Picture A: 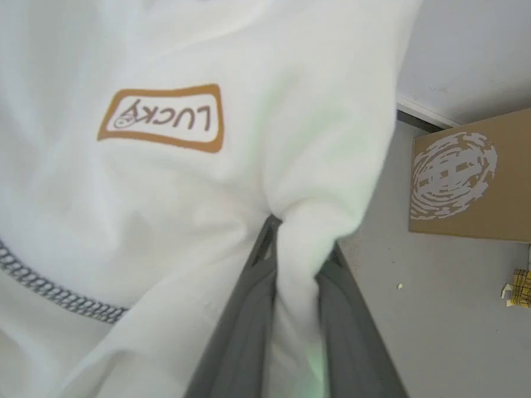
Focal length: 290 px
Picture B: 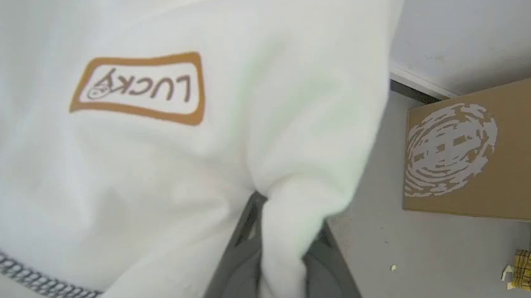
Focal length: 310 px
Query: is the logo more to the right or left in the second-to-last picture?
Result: right
